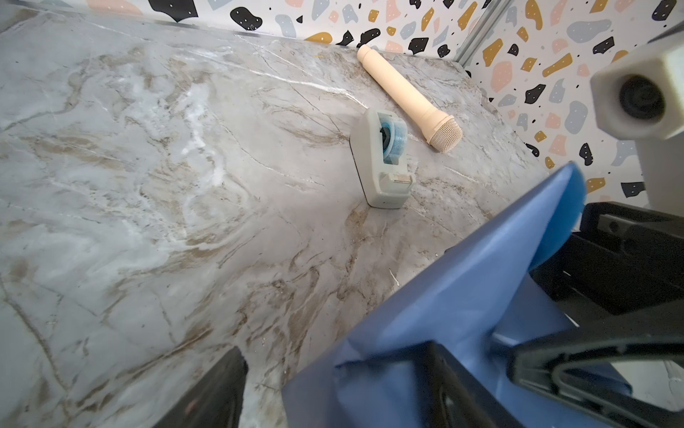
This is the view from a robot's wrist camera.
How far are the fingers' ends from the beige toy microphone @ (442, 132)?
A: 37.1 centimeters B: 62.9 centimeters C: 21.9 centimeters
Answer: A: 37.1 centimeters
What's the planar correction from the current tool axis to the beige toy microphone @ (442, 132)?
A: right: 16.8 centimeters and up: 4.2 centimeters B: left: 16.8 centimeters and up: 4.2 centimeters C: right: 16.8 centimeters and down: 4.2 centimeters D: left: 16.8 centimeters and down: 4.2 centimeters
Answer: A: right: 16.8 centimeters and up: 4.2 centimeters
